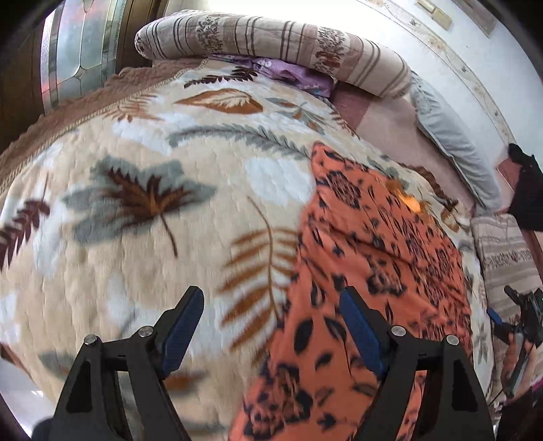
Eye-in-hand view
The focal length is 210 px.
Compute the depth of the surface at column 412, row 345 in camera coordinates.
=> The camera is 2.2 inches from the surface at column 412, row 345.
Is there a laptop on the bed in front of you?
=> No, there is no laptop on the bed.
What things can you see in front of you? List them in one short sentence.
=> I can see a bed with a leaf-patterned sheet, a red-orange patterned cloth or garment, a rolled striped bedding item, some pillows and my two black gripper fingers.
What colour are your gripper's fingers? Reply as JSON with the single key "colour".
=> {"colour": "black"}
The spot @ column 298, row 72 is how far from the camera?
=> 16.7 inches from the camera.
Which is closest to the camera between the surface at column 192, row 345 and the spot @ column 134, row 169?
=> The surface at column 192, row 345 sits closer.
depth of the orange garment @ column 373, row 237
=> 10.1 inches.
